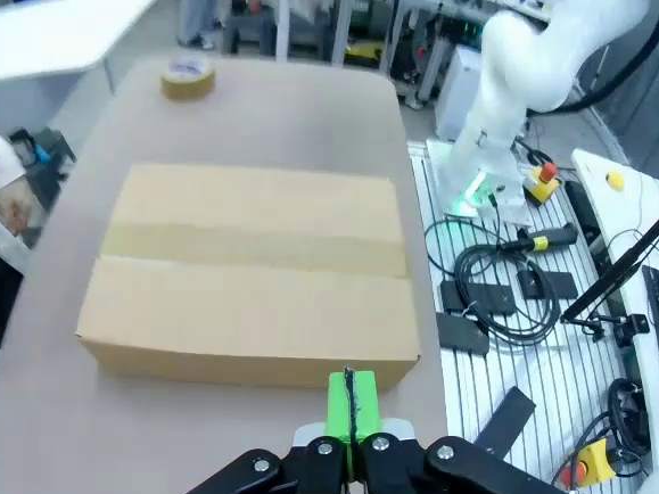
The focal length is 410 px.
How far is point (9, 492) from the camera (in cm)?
35.4
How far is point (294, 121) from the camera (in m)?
0.728
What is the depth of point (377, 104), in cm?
79.1
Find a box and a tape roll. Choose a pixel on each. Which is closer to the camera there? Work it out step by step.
Box: at (237, 274), depth ≈ 43.0 cm
Tape roll: at (189, 79), depth ≈ 69.6 cm
Depths: 43.0 < 69.6
Closer: box
